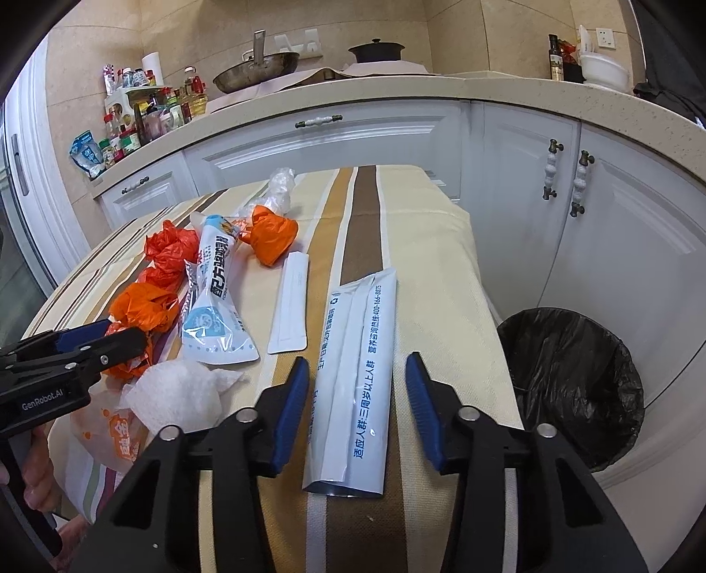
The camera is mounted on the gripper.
pixel (490,175) depth	59.6 centimetres
foreground pick, pixel (561,422) vs pixel (143,360)	pixel (143,360)
pixel (434,303) distance from viewpoint	15.7 centimetres
pixel (583,217) depth from viewpoint	32.2 centimetres
pixel (460,142) depth (from camera)	63.4 centimetres
